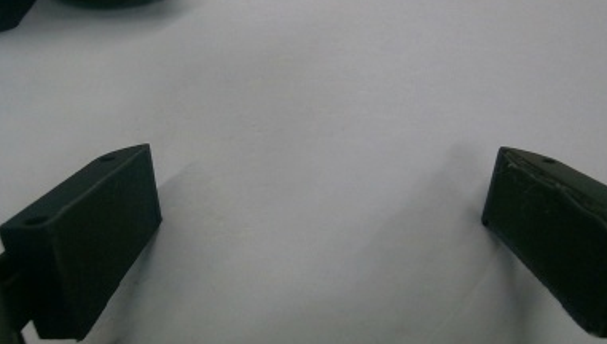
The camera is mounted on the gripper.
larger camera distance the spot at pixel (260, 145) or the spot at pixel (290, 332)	the spot at pixel (260, 145)
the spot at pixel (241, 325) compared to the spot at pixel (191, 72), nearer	the spot at pixel (241, 325)
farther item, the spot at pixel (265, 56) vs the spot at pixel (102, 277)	the spot at pixel (265, 56)
